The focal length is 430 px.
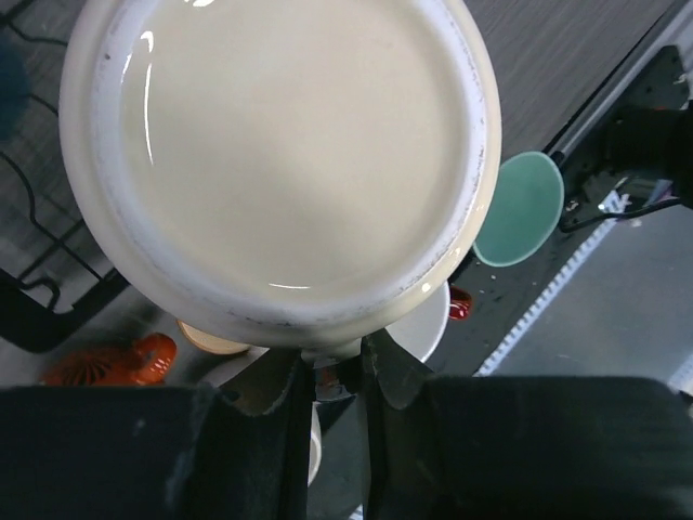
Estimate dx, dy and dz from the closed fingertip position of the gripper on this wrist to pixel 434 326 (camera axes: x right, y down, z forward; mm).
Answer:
(67, 28, 159)

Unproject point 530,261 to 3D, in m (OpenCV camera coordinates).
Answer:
(0.188, -0.001, 0.437)

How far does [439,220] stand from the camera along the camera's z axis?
0.295ft

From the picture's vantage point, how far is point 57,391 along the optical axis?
3.4 centimetres

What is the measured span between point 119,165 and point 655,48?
52.5 centimetres

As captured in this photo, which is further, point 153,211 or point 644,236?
point 644,236

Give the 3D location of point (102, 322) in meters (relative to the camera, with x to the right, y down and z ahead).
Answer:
(-0.168, 0.041, 0.289)

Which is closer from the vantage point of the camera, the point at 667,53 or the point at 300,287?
the point at 300,287

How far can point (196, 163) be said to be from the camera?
76 millimetres

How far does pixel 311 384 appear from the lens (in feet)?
0.34

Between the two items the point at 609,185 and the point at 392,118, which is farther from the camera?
the point at 609,185

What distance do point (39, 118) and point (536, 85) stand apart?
376 millimetres

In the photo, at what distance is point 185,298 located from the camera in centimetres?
7.9

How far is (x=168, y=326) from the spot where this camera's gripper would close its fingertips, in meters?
0.21

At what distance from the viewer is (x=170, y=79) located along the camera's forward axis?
73 mm

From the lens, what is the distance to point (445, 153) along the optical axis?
0.292ft

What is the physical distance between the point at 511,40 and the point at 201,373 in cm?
36.8

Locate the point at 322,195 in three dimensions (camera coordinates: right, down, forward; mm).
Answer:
(-5, -13, 82)

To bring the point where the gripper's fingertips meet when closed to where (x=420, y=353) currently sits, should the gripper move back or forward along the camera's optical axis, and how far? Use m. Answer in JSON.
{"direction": "forward", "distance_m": 0.162}

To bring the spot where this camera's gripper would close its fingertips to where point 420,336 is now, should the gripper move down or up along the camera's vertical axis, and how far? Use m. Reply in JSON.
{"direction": "down", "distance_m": 0.036}

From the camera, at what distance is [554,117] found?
0.39 meters

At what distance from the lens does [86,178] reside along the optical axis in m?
0.07

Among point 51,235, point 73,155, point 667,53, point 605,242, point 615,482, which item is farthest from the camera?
point 605,242

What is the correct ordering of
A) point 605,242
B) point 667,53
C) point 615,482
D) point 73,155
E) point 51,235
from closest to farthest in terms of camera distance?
point 615,482 → point 73,155 → point 51,235 → point 667,53 → point 605,242

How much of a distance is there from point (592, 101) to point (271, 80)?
0.43 meters

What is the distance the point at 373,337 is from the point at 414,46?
68 millimetres

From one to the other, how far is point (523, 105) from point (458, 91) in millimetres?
333
